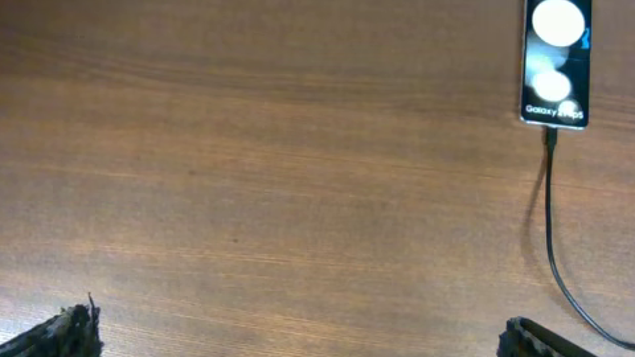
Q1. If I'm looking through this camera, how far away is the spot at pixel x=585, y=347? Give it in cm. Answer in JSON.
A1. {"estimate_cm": 41.8}

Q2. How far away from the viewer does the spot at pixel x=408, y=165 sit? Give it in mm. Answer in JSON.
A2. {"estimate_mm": 447}

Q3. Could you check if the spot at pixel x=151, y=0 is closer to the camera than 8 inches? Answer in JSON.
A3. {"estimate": false}

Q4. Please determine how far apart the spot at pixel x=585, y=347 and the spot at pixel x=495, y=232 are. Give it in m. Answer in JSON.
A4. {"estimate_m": 0.138}

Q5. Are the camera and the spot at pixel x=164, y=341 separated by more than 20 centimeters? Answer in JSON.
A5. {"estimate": true}

